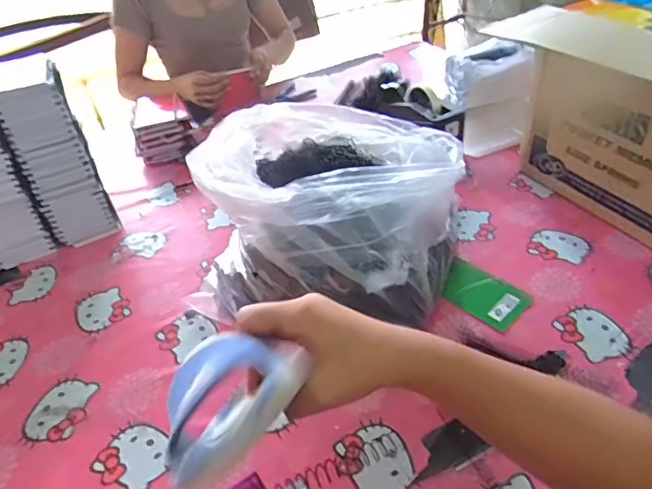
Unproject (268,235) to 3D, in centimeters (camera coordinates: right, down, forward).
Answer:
(-6.9, -1.2, 60.4)

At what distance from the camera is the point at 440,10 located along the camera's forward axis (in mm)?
2634

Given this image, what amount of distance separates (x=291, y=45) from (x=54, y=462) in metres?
1.254

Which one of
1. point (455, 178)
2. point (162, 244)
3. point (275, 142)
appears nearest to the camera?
point (455, 178)

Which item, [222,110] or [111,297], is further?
[222,110]

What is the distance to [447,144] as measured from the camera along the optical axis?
0.713 meters

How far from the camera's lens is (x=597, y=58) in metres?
0.734

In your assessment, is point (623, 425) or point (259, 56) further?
point (259, 56)

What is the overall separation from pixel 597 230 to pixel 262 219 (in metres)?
0.522

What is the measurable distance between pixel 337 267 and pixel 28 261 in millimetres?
576

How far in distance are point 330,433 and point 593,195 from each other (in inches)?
21.78

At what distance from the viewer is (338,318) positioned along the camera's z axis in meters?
0.331

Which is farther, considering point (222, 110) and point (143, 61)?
point (143, 61)

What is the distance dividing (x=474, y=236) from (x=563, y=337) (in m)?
0.213

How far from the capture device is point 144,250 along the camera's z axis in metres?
0.847

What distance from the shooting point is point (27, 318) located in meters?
0.751

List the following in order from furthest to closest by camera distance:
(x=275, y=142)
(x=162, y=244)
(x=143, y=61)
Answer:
1. (x=143, y=61)
2. (x=162, y=244)
3. (x=275, y=142)

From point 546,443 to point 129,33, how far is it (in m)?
1.346

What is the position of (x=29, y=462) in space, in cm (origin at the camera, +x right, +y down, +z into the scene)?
(-33.4, 24.5, 58.0)

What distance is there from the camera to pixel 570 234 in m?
0.782

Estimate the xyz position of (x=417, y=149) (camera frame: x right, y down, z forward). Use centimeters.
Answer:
(12.3, -12.9, 67.2)

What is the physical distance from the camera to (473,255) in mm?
770

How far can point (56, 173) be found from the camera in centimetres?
78.9
